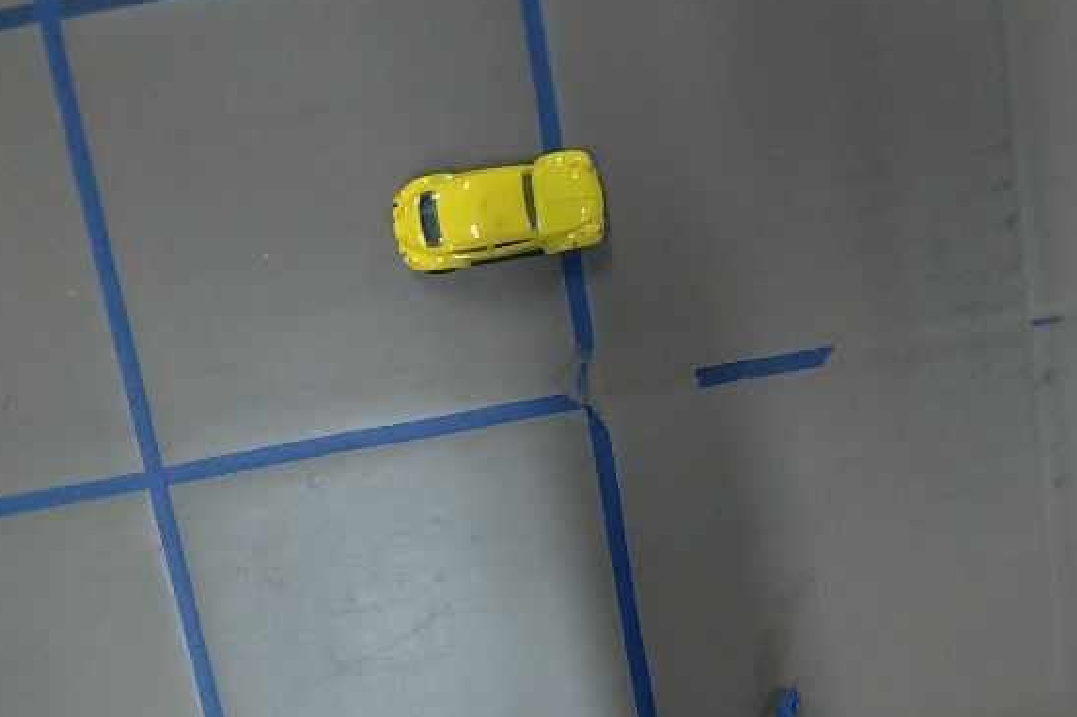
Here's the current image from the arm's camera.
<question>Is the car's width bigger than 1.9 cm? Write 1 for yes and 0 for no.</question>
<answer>1</answer>
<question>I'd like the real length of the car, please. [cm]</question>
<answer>Looks like 10.6 cm.</answer>
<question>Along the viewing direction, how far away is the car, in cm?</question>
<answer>It's about 43.7 cm away.</answer>
